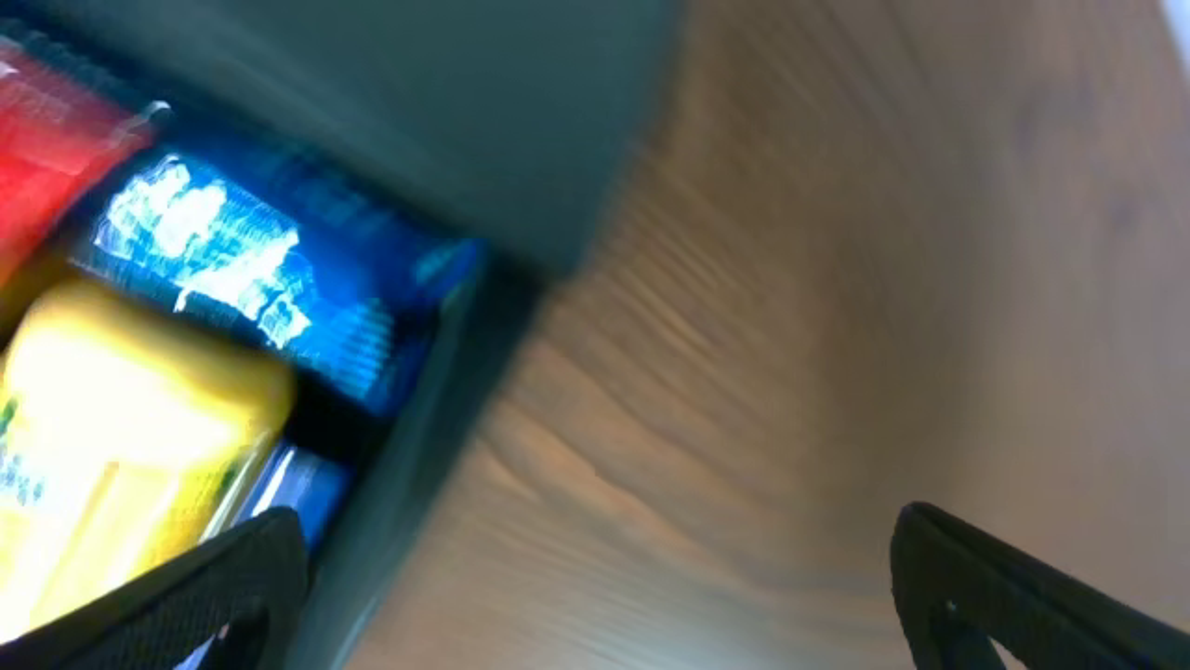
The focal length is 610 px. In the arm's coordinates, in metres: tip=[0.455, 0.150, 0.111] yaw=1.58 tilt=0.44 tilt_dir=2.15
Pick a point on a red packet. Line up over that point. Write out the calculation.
Red packet: pixel (67, 131)
Spot straight below the gripper: (464, 372)
Offset right in the picture ≈ -0.076 m
Offset up in the picture ≈ 0.067 m
Picture right, in the arm's axes = (cos(yaw), sin(yaw)) = (cos(1.58), sin(1.58)) = (-0.009, 1.000)
Picture up, in the arm's axes = (-sin(yaw), cos(yaw)) = (-1.000, -0.009)
Move = offset right · picture right + offset up · picture up = -0.076 · (-0.009, 1.000) + 0.067 · (-1.000, -0.009) = (-0.066, -0.077) m
Target = tip + move = (0.455, 0.150) + (-0.066, -0.077) = (0.389, 0.073) m
Distance to move = √((-0.066)² + (-0.077)²) = 0.101 m
Lined up to begin with (within 0.02 m)? 0.101 ≥ 0.02, so no
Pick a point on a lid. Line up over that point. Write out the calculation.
Lid: pixel (469, 99)
Spot straight below the gripper: (464, 372)
Offset right in the picture ≈ 0.005 m
Offset up in the picture ≈ 0.086 m
Picture right, in the arm's axes = (cos(yaw), sin(yaw)) = (cos(1.58), sin(1.58)) = (-0.009, 1.000)
Picture up, in the arm's axes = (-sin(yaw), cos(yaw)) = (-1.000, -0.009)
Move = offset right · picture right + offset up · picture up = 0.005 · (-0.009, 1.000) + 0.086 · (-1.000, -0.009) = (-0.086, 0.004) m
Target = tip + move = (0.455, 0.150) + (-0.086, 0.004) = (0.369, 0.154) m
Distance to move = √((-0.086)² + 0.004²) = 0.086 m
Lined up to begin with (within 0.02 m)? 0.086 ≥ 0.02, so no
